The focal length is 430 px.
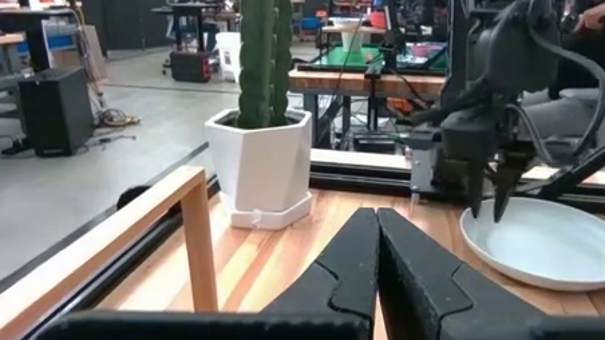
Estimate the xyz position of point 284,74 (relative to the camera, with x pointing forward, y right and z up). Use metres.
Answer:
(0.567, -0.022, 0.125)

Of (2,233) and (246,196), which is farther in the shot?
(2,233)

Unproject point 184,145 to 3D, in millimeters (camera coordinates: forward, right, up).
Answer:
(3202, -843, 181)

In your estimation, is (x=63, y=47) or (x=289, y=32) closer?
(x=289, y=32)

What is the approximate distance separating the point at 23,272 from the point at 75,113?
1648mm

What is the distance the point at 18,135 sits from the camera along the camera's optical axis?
3414 mm

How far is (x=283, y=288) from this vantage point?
477 millimetres

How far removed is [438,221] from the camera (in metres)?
0.596

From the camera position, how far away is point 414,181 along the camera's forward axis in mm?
667

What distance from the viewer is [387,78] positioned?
1.499 meters

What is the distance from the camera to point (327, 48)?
2.109 m

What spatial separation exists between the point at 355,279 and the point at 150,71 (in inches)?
232.28

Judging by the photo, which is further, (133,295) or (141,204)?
(133,295)

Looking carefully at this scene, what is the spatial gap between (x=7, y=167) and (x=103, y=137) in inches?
26.67

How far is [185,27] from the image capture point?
486.0cm

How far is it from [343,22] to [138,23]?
3.665 metres

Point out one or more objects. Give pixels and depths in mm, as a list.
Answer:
- table (351, 228): 91 mm

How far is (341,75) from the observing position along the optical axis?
161.7 cm
